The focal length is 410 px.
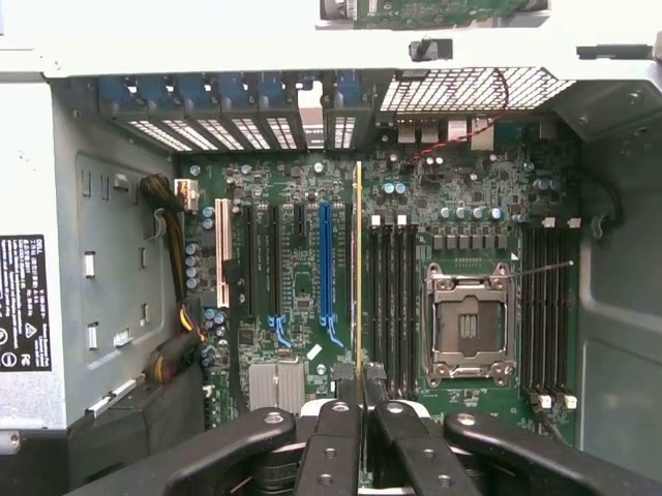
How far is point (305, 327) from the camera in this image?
0.334m

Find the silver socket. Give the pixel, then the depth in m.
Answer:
(470, 326), 0.331 m

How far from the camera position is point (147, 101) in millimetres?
219

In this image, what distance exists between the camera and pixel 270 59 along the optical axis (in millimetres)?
178

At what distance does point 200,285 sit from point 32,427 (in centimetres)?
15.6

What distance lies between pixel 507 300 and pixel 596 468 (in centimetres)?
26.4

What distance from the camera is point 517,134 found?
32.5 centimetres

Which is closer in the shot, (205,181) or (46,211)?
(46,211)

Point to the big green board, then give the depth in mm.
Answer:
(300,289), 334 mm

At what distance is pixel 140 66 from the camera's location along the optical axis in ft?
0.579

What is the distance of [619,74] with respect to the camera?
0.637 ft

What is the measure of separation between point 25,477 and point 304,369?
0.190 metres

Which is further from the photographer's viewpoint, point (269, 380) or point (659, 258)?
point (269, 380)

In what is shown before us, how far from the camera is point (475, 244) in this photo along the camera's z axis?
1.067ft

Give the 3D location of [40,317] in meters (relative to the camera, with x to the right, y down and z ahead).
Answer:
(-0.135, 0.030, 0.188)

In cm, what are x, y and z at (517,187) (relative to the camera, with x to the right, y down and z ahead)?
(15.3, -5.3, 32.9)

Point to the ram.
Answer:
(359,268)

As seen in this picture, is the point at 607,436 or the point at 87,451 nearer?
the point at 87,451

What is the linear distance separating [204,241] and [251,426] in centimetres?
25.0

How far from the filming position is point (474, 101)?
272 millimetres
